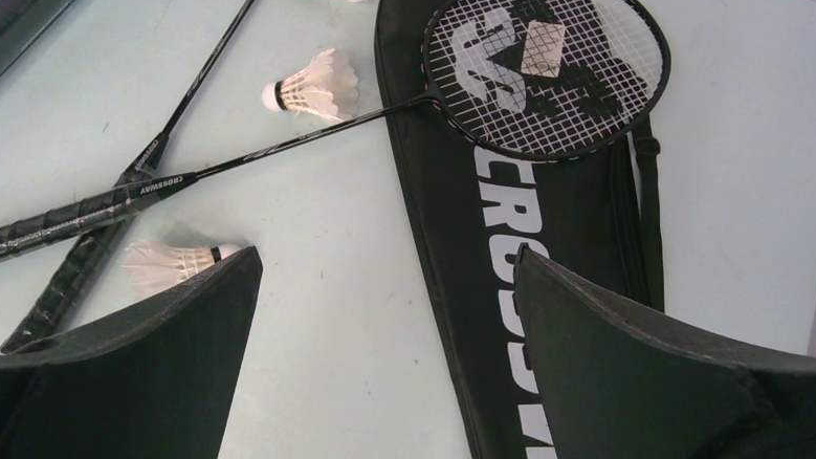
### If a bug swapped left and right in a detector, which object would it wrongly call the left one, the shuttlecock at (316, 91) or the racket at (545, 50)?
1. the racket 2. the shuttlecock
1.

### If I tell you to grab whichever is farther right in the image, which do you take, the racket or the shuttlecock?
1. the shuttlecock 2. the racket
2.

